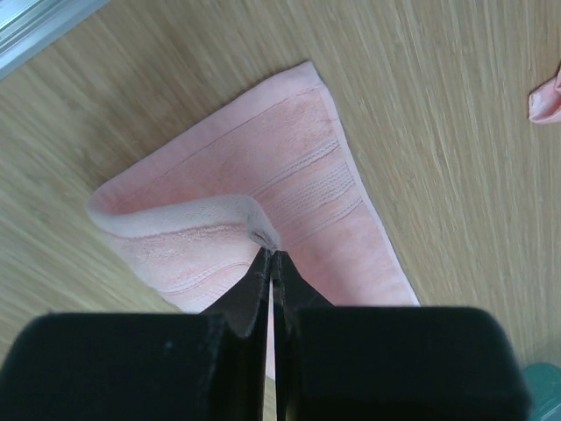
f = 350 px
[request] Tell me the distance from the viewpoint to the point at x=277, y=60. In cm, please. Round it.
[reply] 23
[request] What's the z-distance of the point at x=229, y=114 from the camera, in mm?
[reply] 235
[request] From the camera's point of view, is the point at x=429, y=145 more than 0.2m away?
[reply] yes
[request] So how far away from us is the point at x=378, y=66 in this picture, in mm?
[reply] 254
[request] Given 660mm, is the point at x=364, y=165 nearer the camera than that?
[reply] yes
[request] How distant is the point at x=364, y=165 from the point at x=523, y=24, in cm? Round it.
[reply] 17
